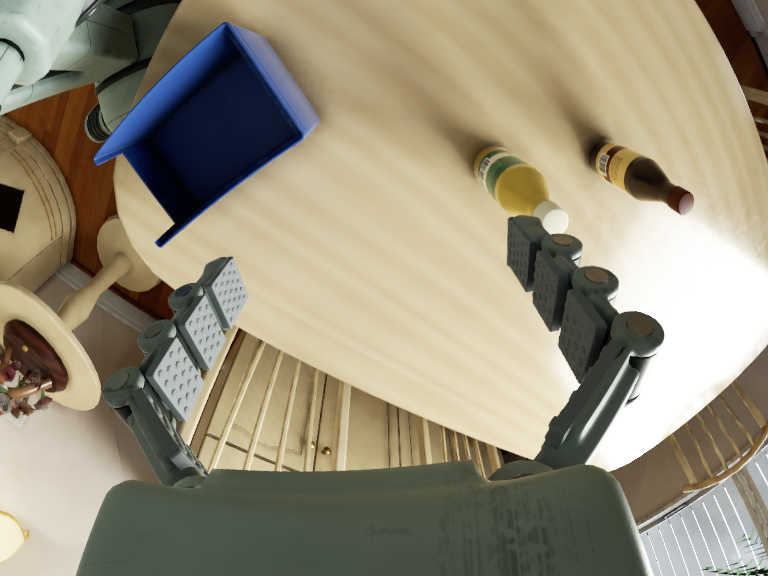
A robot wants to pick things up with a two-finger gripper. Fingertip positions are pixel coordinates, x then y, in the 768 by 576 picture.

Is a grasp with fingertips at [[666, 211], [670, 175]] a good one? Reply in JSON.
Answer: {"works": true}

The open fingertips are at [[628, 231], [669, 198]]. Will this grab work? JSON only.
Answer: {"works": false, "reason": "finger_hits_object"}

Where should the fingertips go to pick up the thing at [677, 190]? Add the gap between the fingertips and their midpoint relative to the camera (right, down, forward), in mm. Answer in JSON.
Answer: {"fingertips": [[663, 212], [669, 174]], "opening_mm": 48, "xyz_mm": [322, -107, 313]}

